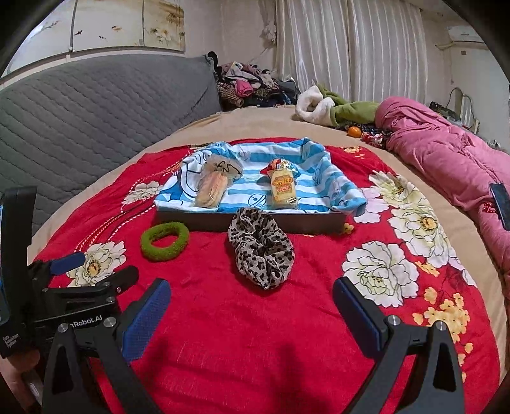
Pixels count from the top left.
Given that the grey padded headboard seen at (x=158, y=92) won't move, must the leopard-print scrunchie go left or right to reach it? Left
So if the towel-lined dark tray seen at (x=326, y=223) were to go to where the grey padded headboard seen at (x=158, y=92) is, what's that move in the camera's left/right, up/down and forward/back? Left 65.0 cm, up 74.6 cm, forward 57.0 cm
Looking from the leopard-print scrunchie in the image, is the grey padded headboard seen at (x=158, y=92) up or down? Up
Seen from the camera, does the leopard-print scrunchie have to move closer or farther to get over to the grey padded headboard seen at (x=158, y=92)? Farther
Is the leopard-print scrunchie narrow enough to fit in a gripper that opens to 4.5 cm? No
